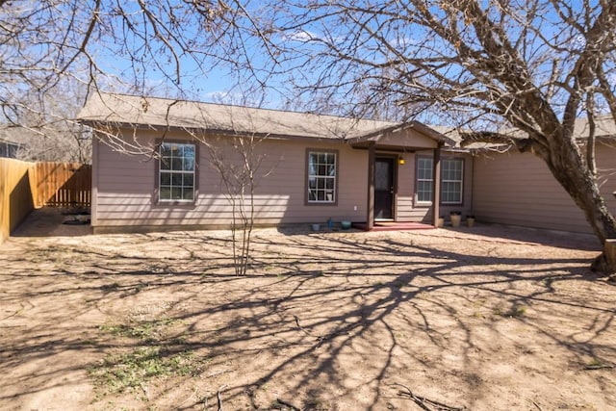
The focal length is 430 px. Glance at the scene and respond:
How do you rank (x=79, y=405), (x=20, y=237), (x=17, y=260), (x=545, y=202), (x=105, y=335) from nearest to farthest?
(x=79, y=405) < (x=105, y=335) < (x=17, y=260) < (x=20, y=237) < (x=545, y=202)

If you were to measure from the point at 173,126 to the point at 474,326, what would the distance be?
789 centimetres

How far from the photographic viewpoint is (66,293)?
530 centimetres

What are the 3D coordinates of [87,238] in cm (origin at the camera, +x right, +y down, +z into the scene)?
(-500, 74, 977)

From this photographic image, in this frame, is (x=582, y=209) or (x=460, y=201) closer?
(x=582, y=209)

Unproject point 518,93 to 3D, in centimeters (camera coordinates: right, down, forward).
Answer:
(299, -159, 613)

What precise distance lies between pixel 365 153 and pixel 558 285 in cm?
746

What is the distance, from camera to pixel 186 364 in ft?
11.1

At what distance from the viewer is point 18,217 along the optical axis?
11.0m

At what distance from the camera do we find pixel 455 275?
22.4 feet

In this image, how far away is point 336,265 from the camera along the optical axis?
294 inches

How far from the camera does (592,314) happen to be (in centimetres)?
489

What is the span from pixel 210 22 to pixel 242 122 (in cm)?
759

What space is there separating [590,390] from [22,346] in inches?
175

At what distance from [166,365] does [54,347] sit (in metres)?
1.05

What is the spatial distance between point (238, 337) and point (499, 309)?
3.05 metres

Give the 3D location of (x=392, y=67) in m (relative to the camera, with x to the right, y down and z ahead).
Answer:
(1.36, -2.23, 6.99)

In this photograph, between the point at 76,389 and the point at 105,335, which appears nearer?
the point at 76,389

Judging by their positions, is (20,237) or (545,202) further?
(545,202)

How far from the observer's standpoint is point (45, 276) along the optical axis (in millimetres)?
6168

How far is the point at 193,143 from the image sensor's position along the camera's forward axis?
10.8 meters

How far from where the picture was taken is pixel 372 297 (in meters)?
5.39

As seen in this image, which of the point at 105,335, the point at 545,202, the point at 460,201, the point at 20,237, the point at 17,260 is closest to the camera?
the point at 105,335
